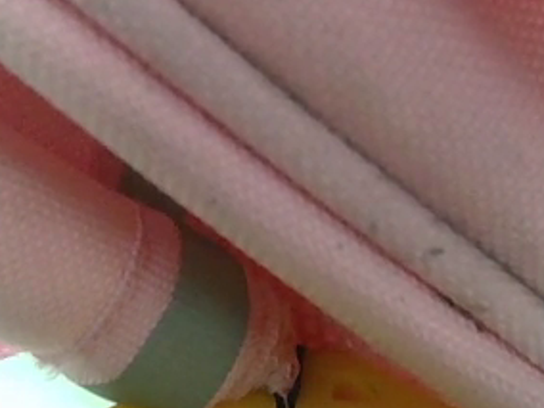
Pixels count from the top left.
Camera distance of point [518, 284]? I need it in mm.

66 millimeters.

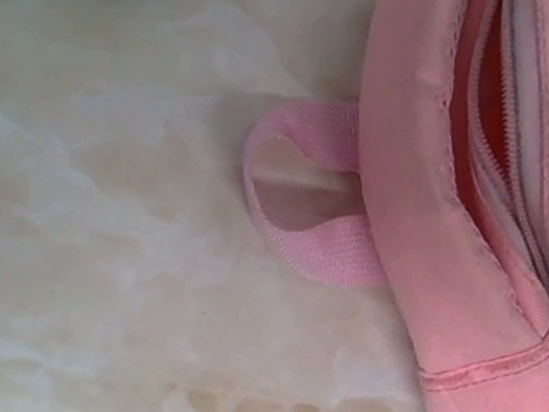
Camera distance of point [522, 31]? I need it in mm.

183 millimeters.

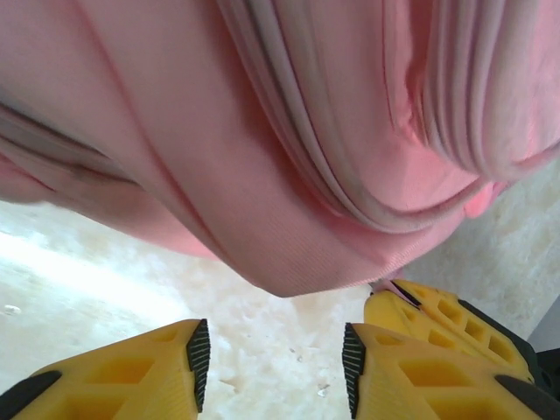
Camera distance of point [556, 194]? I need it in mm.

447 millimeters.

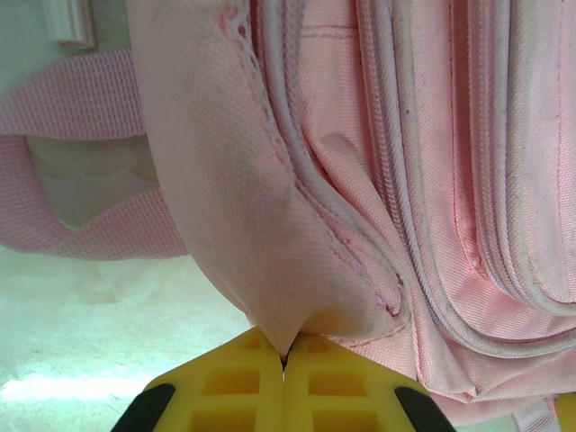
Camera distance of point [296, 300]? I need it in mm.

78 millimeters.

